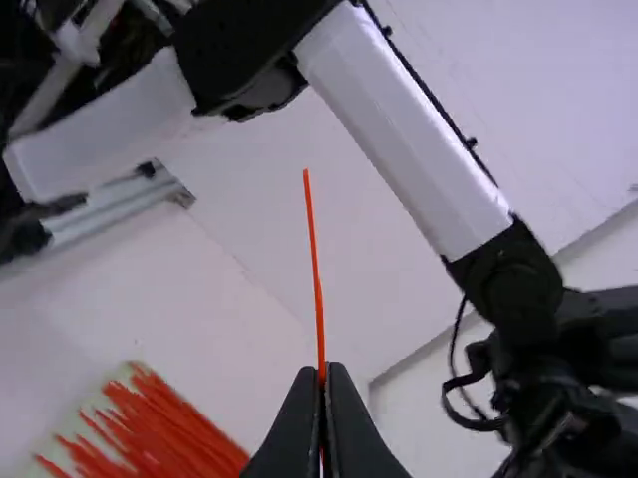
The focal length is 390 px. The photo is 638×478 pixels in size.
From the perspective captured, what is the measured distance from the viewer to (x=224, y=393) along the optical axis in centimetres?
61.1

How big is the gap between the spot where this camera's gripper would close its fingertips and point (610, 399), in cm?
18.5

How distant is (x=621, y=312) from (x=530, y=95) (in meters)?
0.62

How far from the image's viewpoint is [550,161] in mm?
770

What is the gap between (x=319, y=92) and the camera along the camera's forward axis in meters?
0.26

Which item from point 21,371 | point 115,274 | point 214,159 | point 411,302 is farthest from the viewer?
point 411,302

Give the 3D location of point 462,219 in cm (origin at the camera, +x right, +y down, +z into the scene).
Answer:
(9.0, -1.5, 24.9)

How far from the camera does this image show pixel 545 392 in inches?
8.85

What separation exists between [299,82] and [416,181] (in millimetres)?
130

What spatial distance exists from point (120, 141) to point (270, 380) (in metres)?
0.53

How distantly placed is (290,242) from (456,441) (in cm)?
50.5

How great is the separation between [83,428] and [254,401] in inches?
10.86

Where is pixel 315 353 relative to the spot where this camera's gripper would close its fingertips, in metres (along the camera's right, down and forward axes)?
(-0.012, 0.215, 0.796)

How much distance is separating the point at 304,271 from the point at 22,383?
563mm

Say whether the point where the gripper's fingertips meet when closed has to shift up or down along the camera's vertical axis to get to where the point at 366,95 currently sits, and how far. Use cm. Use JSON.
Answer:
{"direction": "up", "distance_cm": 13.0}

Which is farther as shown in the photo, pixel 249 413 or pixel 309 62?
pixel 249 413

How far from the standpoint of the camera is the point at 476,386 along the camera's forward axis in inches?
29.72

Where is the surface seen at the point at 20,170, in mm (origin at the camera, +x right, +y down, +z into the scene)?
(-252, -61, 325)

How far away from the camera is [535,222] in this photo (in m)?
0.81

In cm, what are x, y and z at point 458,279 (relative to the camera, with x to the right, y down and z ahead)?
(9.1, 2.4, 25.9)

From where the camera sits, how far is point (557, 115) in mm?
742

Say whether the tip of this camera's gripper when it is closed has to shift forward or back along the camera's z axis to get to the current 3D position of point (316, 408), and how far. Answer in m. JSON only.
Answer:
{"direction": "back", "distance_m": 0.023}

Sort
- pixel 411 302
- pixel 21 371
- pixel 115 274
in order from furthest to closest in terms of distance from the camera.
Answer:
pixel 411 302 > pixel 115 274 > pixel 21 371

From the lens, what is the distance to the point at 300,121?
0.79m

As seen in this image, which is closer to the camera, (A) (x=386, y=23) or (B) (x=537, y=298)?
(B) (x=537, y=298)

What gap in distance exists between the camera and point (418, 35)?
719 millimetres

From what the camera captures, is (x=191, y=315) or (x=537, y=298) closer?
(x=537, y=298)
